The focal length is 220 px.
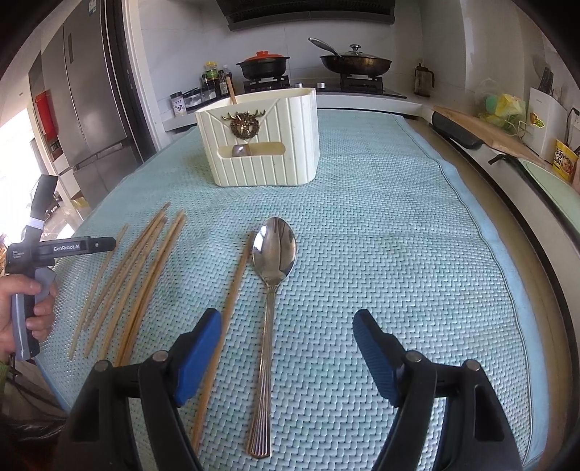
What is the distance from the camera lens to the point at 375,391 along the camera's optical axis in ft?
0.393

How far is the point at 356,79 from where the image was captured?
705 mm

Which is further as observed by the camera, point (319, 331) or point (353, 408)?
point (319, 331)

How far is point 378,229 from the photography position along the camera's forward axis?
23.1 centimetres

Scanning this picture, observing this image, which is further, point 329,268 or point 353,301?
point 329,268

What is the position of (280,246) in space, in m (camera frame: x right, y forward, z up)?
(-0.006, 0.204, 0.004)

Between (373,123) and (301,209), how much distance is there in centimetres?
45.6

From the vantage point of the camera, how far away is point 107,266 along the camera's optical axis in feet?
0.781

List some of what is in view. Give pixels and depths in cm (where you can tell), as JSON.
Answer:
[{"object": "fridge", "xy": [91, 109]}, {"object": "pan", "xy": [355, 63]}, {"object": "cream ribbed utensil holder", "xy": [265, 141], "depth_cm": 26.0}, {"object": "pot", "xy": [263, 65], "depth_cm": 72.7}, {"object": "metal spoon", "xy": [270, 290], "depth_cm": 18.7}, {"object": "cutting board", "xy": [482, 130]}]

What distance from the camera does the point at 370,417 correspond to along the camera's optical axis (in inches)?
4.22

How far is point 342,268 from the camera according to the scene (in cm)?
19.9

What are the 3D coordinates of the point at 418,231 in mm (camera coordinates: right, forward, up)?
(151, 222, 22)

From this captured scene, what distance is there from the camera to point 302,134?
0.823 feet

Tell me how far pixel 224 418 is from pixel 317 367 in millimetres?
75

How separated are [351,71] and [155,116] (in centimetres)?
84.0

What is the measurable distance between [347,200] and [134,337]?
279 mm

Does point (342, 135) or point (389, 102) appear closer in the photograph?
point (342, 135)

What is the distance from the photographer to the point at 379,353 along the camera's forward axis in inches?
3.00
